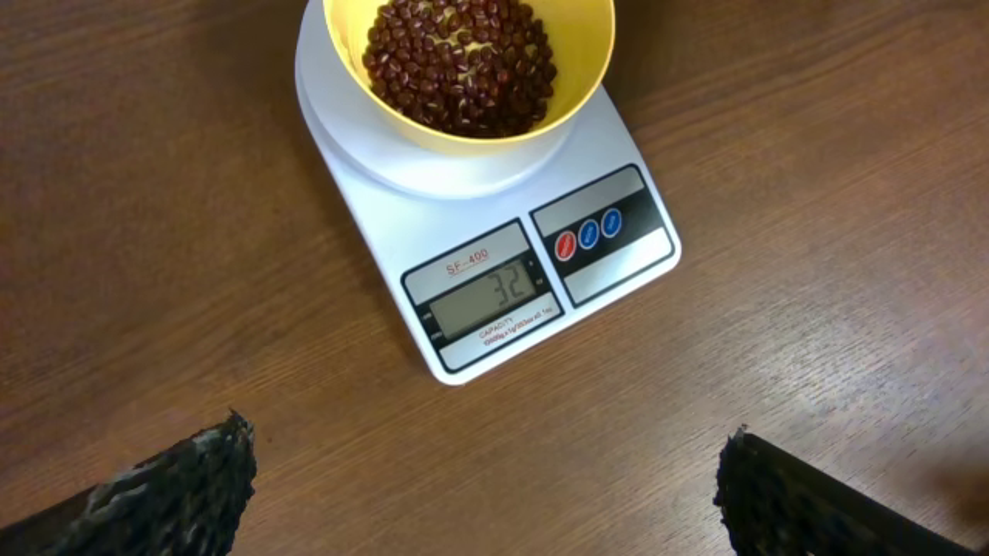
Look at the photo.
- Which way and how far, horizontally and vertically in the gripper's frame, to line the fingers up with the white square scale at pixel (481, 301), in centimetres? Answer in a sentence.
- To center the white square scale at pixel (481, 301) on the tool axis, the gripper moves 0.6cm to the left and 5.0cm down.
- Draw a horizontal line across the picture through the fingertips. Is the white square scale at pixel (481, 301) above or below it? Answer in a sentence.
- In the picture, the white square scale at pixel (481, 301) is above the fingertips.
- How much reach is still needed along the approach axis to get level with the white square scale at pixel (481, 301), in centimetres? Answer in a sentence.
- The fingertips would draw level with the white square scale at pixel (481, 301) after a forward move of 15.2cm.
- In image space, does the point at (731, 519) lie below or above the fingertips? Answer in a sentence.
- The point at (731, 519) appears below the fingertips in the image.
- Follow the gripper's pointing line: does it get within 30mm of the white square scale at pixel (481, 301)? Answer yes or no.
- No.
